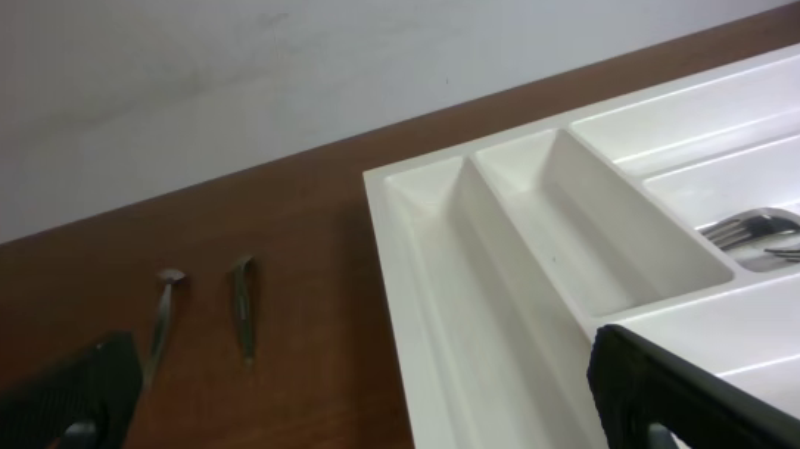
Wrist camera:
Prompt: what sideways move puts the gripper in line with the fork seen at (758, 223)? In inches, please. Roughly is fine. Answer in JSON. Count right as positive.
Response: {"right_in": 10}

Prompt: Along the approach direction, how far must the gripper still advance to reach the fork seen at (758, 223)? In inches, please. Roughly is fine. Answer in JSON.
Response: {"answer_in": 8}

